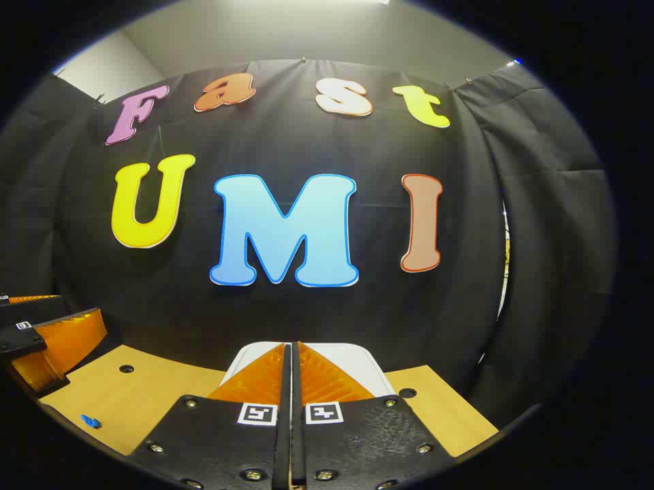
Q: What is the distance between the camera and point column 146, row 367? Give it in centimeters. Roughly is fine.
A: 45
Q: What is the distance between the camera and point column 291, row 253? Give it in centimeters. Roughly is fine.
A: 49
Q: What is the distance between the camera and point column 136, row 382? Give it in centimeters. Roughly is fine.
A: 35
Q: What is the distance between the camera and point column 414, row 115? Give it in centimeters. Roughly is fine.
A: 56
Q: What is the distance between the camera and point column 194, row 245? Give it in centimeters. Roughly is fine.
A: 49
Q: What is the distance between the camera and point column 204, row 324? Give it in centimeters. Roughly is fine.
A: 51
